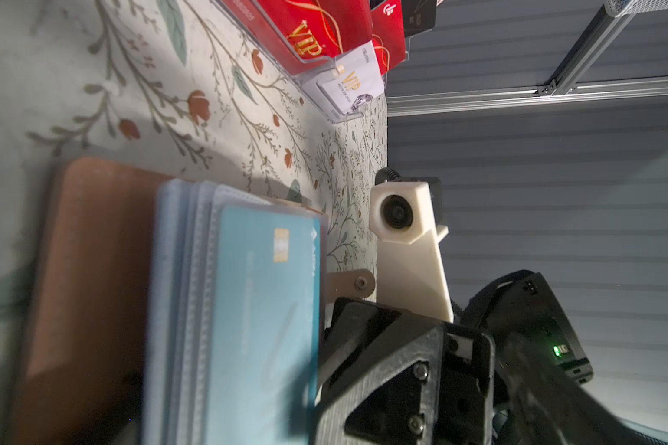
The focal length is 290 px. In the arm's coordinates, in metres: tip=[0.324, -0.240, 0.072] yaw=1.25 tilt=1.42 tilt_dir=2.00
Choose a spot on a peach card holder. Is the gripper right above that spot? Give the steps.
Peach card holder: pixel (89, 262)
Where the gripper would land: (284, 351)
Offset right in the picture ~ -0.045 m
Offset up in the picture ~ 0.026 m
Picture right, in the arm's axes = (cos(yaw), sin(yaw)) = (cos(1.25), sin(1.25)) = (0.315, 0.949)
Picture up, in the arm's axes = (-sin(yaw), cos(yaw)) = (-0.949, 0.315)
Move = offset right * picture right + offset up * picture up = -0.045 * (0.315, 0.949) + 0.026 * (-0.949, 0.315) = (-0.039, -0.035) m
Goal = tip + move = (0.324, -0.240) + (-0.039, -0.035) = (0.285, -0.275) m
Distance to move = sqrt((-0.039)**2 + (-0.035)**2) = 0.052 m
Lined up (within 0.02 m)? 0.052 >= 0.02, so no
